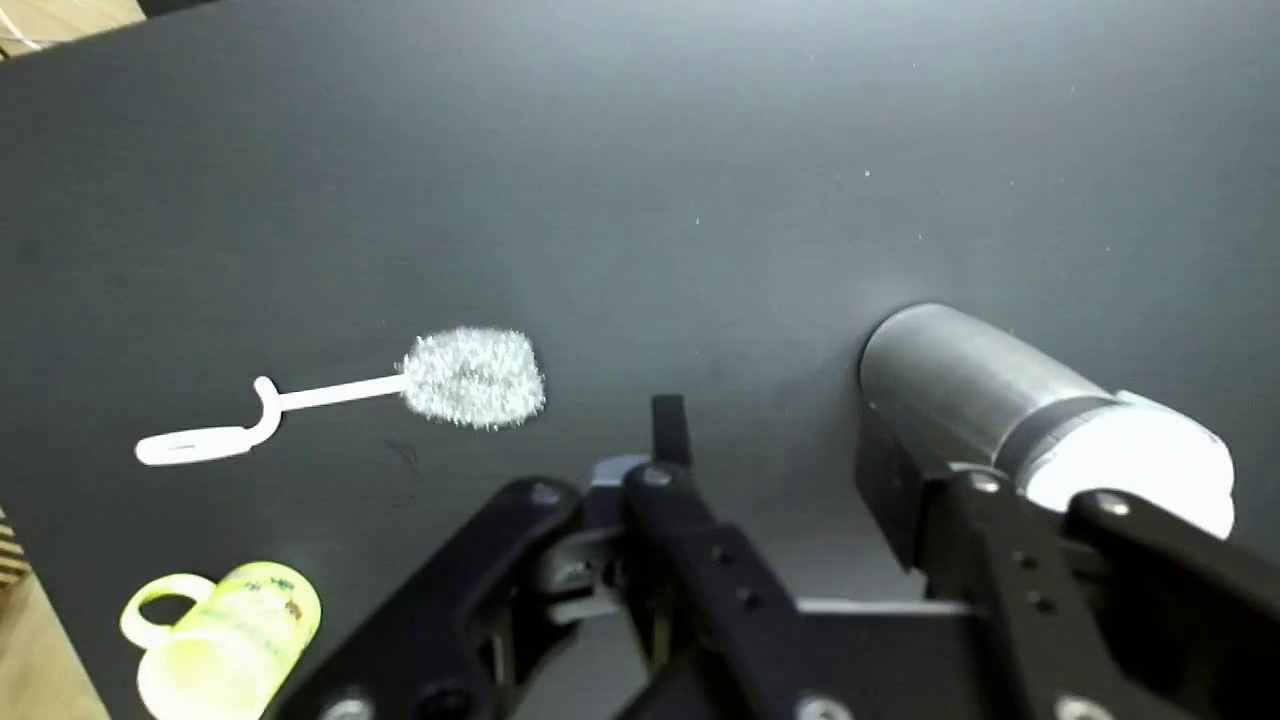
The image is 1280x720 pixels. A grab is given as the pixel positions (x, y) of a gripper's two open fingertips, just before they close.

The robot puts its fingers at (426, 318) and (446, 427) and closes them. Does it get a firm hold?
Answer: Yes

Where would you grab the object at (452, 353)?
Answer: [[460, 428], [484, 314]]

